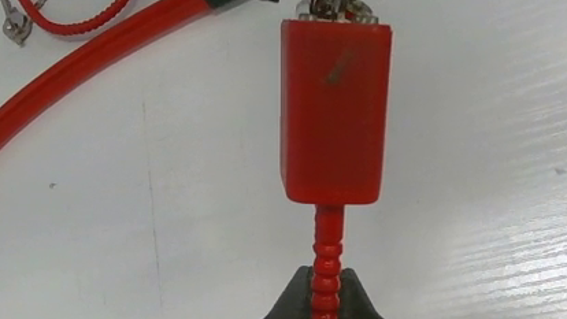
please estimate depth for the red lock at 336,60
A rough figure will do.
9 centimeters
